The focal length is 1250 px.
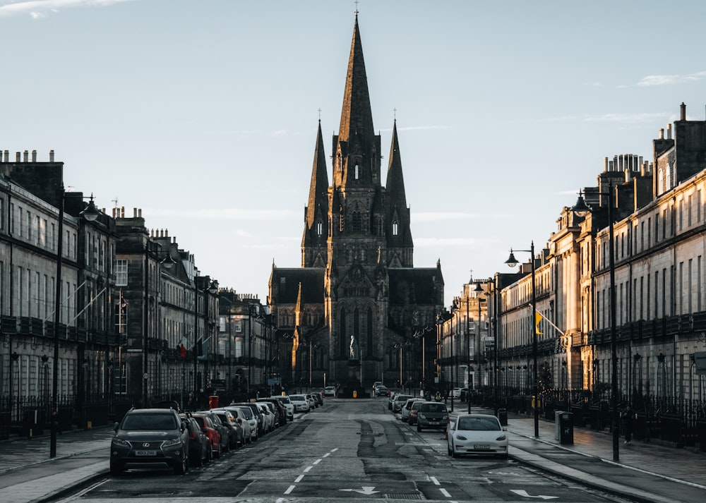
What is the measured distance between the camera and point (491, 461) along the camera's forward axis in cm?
3928

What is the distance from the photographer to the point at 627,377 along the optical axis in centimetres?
6862

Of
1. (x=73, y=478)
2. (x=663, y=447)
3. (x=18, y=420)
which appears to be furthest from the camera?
(x=18, y=420)

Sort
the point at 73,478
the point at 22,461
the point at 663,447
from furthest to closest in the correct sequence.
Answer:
1. the point at 663,447
2. the point at 22,461
3. the point at 73,478

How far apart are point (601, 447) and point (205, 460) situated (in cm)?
1626

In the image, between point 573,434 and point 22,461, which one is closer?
point 22,461

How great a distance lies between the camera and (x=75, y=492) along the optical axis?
27656 millimetres

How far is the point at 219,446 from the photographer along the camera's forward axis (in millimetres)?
40531

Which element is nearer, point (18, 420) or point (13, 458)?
point (13, 458)

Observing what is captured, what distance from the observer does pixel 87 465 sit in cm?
3528

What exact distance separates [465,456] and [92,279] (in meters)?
38.9

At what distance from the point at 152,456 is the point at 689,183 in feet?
97.6

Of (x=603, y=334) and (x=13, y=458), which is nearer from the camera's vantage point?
(x=13, y=458)

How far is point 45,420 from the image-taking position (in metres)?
59.3

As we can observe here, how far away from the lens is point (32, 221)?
2462 inches

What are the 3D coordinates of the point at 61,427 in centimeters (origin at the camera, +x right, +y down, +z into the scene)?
(-1344, 810, 5738)

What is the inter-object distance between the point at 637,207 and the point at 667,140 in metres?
6.19

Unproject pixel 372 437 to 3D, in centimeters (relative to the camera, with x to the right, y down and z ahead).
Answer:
(86, 822, 5512)

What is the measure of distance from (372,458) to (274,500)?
15028 mm

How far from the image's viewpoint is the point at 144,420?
32.4 meters

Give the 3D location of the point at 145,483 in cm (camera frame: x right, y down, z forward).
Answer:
(-490, 548, 2938)

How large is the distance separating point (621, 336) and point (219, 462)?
3428 cm

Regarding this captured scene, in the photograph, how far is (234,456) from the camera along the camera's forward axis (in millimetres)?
40625
